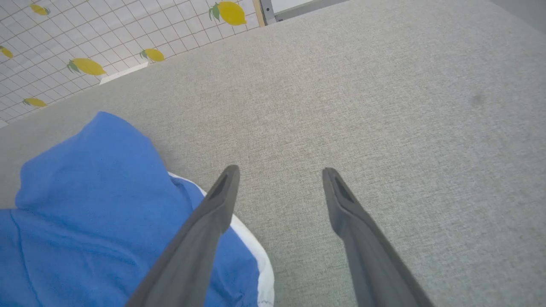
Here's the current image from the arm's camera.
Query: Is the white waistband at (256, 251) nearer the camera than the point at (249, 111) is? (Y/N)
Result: Y.
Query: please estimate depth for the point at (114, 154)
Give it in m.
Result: Estimated at 0.173 m.
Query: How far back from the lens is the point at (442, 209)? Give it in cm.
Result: Roughly 14.5 cm.
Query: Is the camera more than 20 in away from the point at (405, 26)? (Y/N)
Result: N.
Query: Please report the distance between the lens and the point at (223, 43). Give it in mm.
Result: Roughly 330 mm.
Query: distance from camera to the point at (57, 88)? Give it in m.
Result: Maybe 0.822 m.
